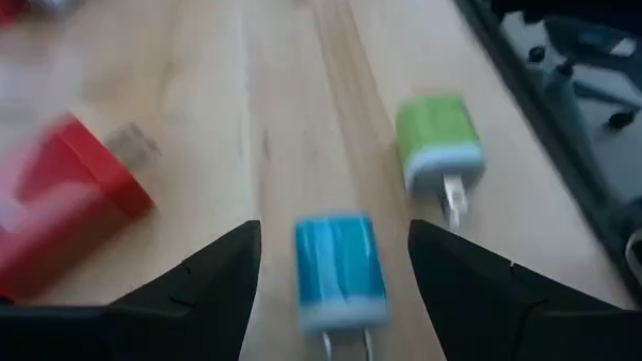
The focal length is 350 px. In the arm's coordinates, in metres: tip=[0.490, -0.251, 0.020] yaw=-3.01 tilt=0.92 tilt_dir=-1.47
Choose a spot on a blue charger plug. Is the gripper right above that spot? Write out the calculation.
Blue charger plug: pixel (336, 267)
Where the gripper would land: (337, 239)
Error right in the picture: about 0.000 m
Error up in the picture: about -0.009 m
Picture right, in the arm's axes = (cos(yaw), sin(yaw)) = (cos(-3.01), sin(-3.01)) = (-0.991, -0.131)
Picture up, in the arm's axes = (-sin(yaw), cos(yaw)) = (0.131, -0.991)
Move = error right * picture right + error up * picture up = 0.000 * (-0.991, -0.131) + (-0.009) * (0.131, -0.991) = (-0.001, 0.009) m
Goal = tip + move = (0.490, -0.251) + (-0.001, 0.009) = (0.489, -0.242) m
Distance to move = sqrt((-0.001)^2 + 0.009^2) = 0.009 m
Lined up (within 0.02 m)? 0.009 < 0.02, so yes
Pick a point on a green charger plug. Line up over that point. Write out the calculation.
Green charger plug: pixel (438, 144)
Where the gripper would land: (337, 239)
Error right in the picture: about 0.041 m
Error up in the picture: about 0.037 m
Picture right, in the arm's axes = (cos(yaw), sin(yaw)) = (cos(-3.01), sin(-3.01)) = (-0.991, -0.131)
Picture up, in the arm's axes = (-sin(yaw), cos(yaw)) = (0.131, -0.991)
Move = error right * picture right + error up * picture up = 0.041 * (-0.991, -0.131) + 0.037 * (0.131, -0.991) = (-0.036, -0.042) m
Goal = tip + move = (0.490, -0.251) + (-0.036, -0.042) = (0.454, -0.293) m
Distance to move = sqrt((-0.036)^2 + (-0.042)^2) = 0.055 m
Already lined up (within 0.02 m)? 0.055 >= 0.02, so no
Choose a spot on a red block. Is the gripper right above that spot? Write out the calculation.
Red block: pixel (53, 217)
Where the gripper would land: (337, 239)
Error right in the picture: about -0.096 m
Error up in the picture: about 0.007 m
Picture right, in the arm's axes = (cos(yaw), sin(yaw)) = (cos(-3.01), sin(-3.01)) = (-0.991, -0.131)
Picture up, in the arm's axes = (-sin(yaw), cos(yaw)) = (0.131, -0.991)
Move = error right * picture right + error up * picture up = -0.096 * (-0.991, -0.131) + 0.007 * (0.131, -0.991) = (0.096, 0.006) m
Goal = tip + move = (0.490, -0.251) + (0.096, 0.006) = (0.586, -0.245) m
Distance to move = sqrt(0.096^2 + 0.006^2) = 0.096 m
Lined up (within 0.02 m)? 0.096 >= 0.02, so no
